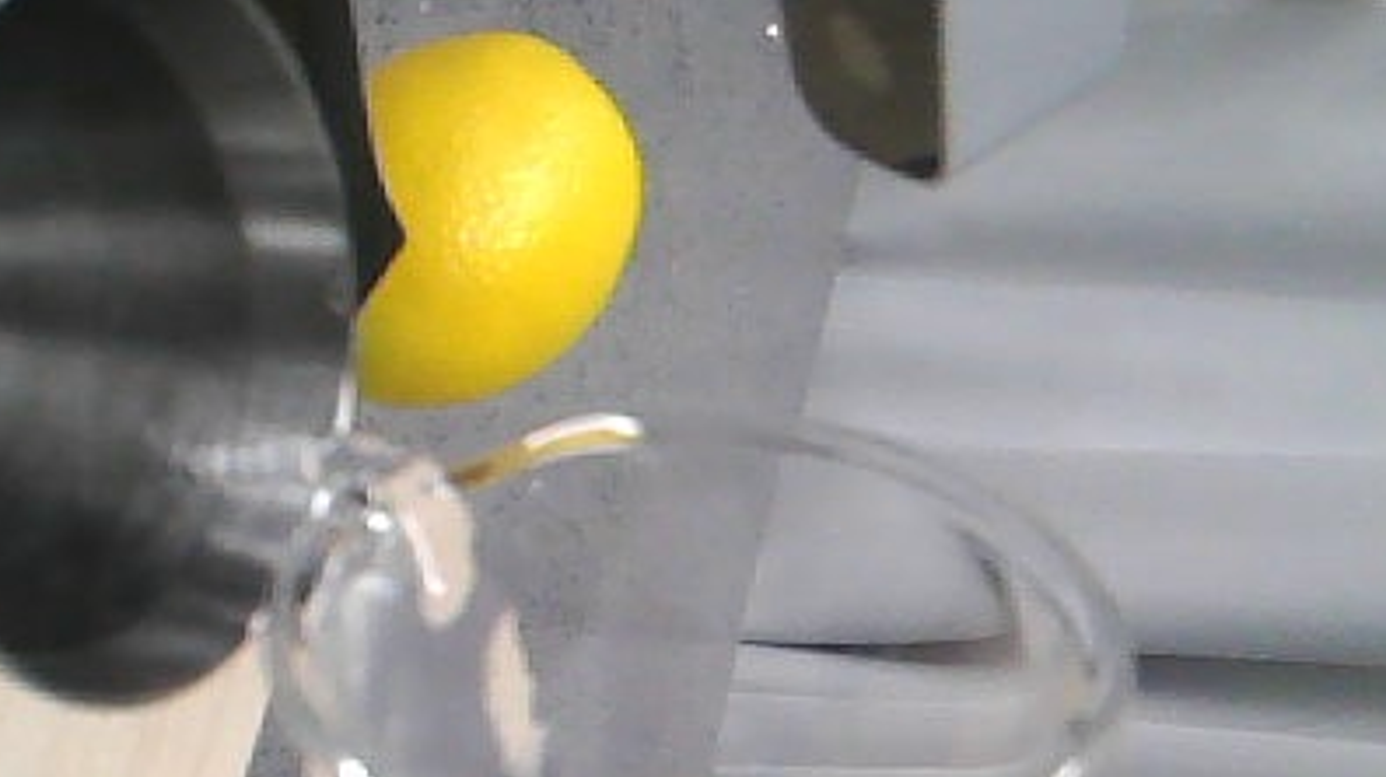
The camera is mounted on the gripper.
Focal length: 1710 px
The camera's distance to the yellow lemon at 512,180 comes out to 31.8 centimeters.
